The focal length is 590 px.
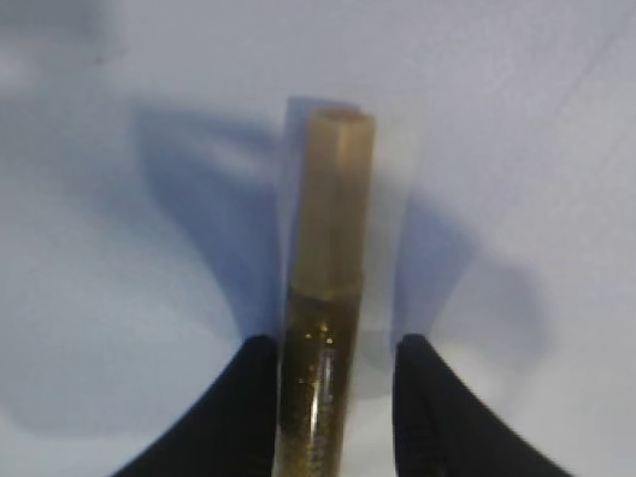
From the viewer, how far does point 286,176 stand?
0.105 m

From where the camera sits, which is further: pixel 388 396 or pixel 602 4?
pixel 388 396

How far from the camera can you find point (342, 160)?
97 mm

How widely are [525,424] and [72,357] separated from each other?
0.319 feet

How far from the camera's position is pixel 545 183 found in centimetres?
10.8

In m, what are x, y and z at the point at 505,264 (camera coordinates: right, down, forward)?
(0.036, 0.005, 0.115)

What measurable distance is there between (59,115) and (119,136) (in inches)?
0.40

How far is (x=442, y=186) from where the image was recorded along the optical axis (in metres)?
0.108

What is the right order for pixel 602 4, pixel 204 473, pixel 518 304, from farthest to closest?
pixel 518 304
pixel 602 4
pixel 204 473

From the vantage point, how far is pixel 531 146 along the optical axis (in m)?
0.105

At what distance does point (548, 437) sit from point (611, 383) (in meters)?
0.018

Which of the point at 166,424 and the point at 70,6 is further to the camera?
the point at 166,424

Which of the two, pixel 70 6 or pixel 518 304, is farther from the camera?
pixel 518 304

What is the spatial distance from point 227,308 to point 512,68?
0.068 m

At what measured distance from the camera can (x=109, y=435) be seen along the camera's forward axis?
12.8 centimetres

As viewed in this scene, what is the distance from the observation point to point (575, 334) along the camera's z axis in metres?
0.123

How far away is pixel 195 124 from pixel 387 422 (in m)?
0.076

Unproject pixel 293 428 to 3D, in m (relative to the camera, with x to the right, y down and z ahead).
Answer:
(-0.005, 0.037, 0.117)

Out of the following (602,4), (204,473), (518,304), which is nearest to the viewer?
(204,473)

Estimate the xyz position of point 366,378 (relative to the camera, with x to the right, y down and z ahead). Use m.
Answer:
(0.010, 0.029, 0.125)

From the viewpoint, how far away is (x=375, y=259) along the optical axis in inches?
4.48

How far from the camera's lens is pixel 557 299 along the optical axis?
0.391 feet

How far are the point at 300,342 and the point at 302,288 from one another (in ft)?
0.036
